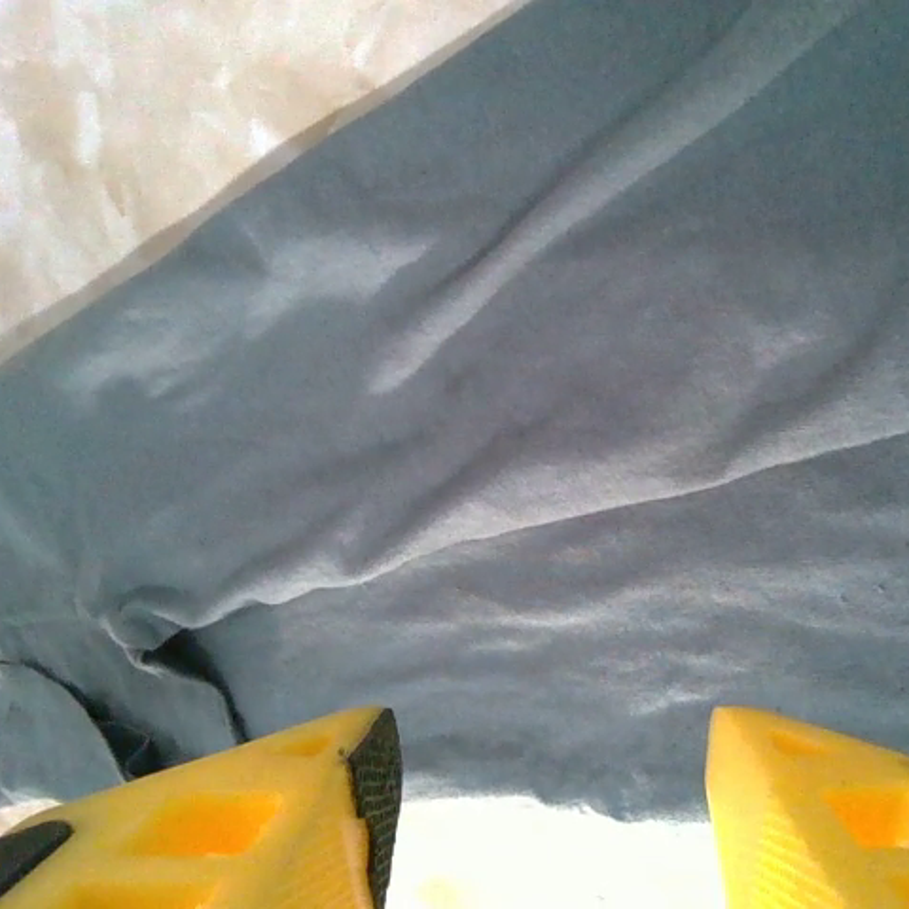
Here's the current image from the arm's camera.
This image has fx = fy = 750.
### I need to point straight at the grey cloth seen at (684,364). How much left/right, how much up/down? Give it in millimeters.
33 mm right, 15 mm up.

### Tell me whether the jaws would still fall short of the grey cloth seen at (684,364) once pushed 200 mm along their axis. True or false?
False.

